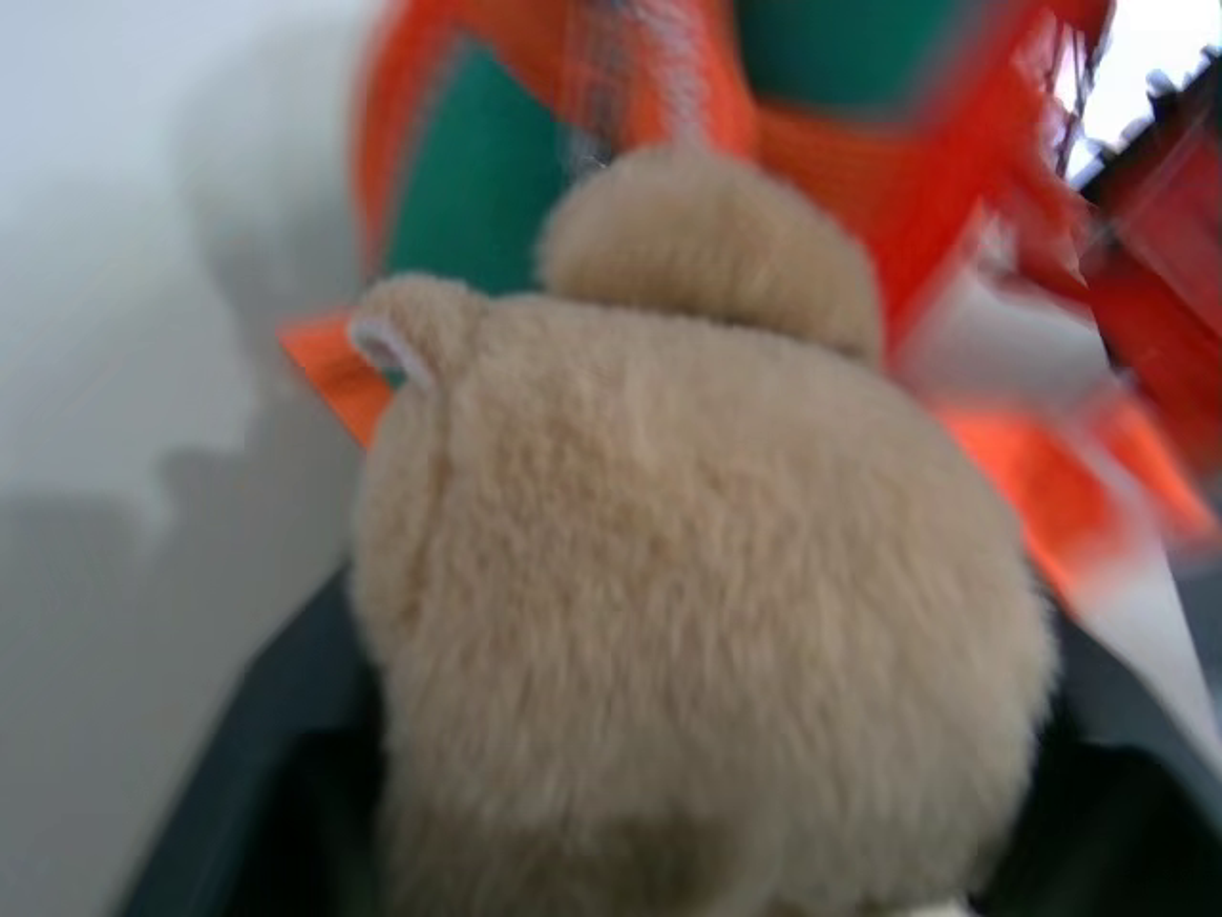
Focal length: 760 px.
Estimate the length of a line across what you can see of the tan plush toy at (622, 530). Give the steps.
Actual size ~ 6.1 cm
Edges: (354, 530), (1018, 530)
Apparent size = 1018 - 354 = 664 px
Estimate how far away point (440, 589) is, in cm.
5.9
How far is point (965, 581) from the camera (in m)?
0.061
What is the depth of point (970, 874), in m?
0.062
